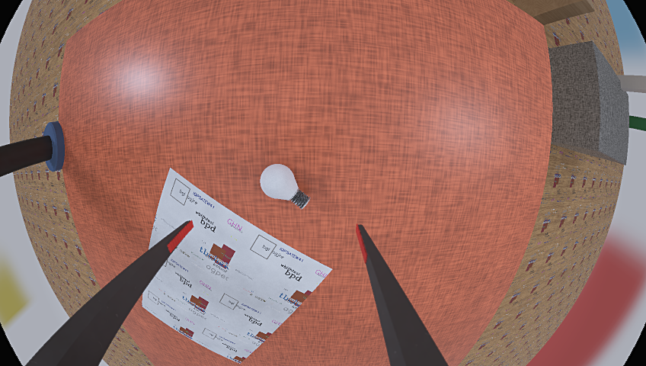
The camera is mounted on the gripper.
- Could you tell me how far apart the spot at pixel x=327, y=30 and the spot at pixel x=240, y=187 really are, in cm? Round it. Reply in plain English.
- About 17 cm apart.
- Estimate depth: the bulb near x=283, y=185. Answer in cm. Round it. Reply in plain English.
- 17 cm or so.
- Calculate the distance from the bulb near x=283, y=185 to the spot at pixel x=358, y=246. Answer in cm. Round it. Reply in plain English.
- It's about 11 cm.
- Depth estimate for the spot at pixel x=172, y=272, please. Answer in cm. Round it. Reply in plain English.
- About 23 cm from the camera.
